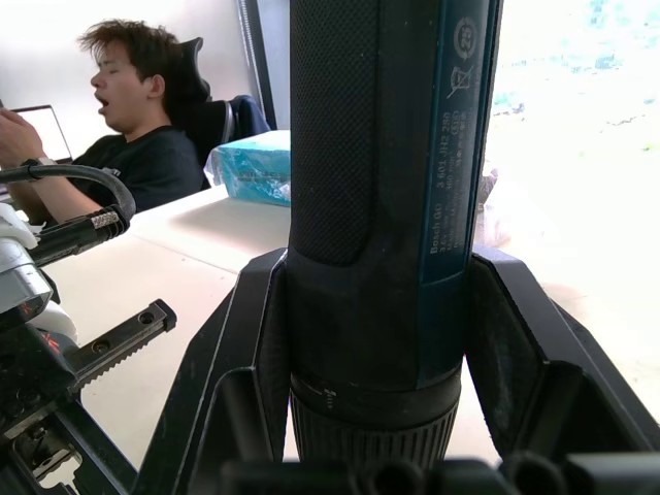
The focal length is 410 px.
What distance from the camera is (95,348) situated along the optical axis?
0.514ft

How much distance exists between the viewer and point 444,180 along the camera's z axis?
0.065 meters

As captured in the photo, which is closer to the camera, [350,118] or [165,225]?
[350,118]

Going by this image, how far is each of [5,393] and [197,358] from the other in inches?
4.09

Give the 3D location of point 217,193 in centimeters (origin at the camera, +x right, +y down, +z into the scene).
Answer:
(-21.1, -9.7, 75.3)

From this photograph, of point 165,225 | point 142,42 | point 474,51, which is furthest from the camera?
point 142,42

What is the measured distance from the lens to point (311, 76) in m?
0.066

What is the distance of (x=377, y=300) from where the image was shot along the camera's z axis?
7.0 cm

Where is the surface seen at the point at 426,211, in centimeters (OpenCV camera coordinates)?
(1.6, -0.5, 6.5)

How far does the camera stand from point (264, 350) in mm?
64

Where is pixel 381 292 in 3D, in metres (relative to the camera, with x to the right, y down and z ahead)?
(0.009, 0.008, 0.069)

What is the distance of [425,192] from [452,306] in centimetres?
2.3

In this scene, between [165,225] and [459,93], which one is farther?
[165,225]

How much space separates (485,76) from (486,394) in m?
0.055

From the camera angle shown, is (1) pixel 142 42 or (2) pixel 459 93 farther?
(1) pixel 142 42

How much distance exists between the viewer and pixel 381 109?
61 mm

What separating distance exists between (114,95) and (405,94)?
1.034 meters

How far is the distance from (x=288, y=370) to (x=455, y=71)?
6.2cm

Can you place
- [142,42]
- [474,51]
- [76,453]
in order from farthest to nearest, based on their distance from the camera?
1. [142,42]
2. [76,453]
3. [474,51]

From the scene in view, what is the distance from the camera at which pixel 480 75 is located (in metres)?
0.063

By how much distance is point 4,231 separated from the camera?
0.125 m

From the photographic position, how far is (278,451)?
7.3 centimetres
